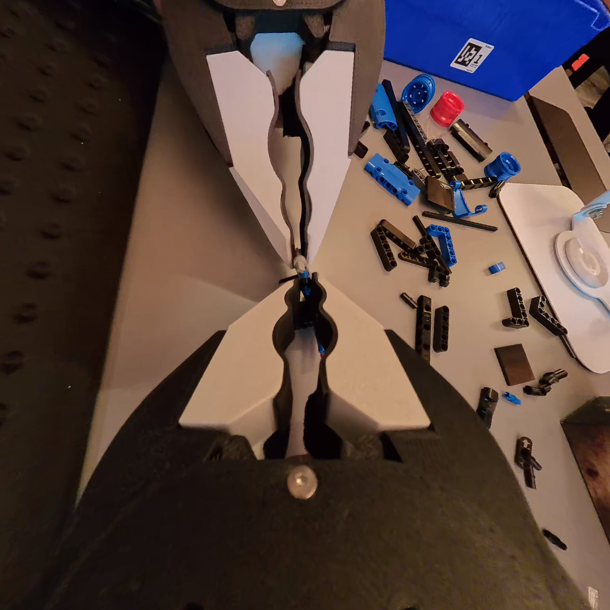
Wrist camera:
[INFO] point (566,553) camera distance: 182 mm
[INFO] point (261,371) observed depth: 77 mm
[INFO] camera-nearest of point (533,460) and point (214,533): Point (214,533)
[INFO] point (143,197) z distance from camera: 170 mm
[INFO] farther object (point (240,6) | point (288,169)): Point (288,169)
